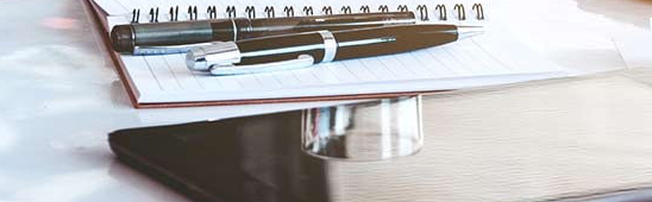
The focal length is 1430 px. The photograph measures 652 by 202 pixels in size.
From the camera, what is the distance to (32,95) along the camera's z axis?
70 centimetres

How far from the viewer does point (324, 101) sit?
67 cm

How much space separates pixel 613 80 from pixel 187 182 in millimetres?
220

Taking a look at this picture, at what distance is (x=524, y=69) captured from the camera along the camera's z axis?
701 millimetres

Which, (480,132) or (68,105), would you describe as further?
(68,105)

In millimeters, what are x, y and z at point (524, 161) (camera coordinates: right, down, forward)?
(75, 23, 537)

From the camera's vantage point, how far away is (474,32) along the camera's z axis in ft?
2.52

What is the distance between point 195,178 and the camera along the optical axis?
53cm

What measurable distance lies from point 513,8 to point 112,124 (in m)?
0.30

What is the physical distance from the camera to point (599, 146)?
0.55 meters

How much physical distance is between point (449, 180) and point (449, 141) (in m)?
0.04

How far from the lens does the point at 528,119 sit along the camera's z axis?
592mm

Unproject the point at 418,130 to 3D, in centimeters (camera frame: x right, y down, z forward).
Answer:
(4, 1, 58)

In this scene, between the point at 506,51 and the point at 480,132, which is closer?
the point at 480,132

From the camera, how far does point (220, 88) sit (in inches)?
26.7

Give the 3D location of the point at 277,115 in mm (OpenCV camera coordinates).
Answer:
(-19, 6, 593)

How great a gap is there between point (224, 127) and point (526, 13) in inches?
12.6

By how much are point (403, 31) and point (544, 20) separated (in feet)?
0.41

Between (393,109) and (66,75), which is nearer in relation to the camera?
(393,109)

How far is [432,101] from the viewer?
622 millimetres

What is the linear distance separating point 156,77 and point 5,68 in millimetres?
95
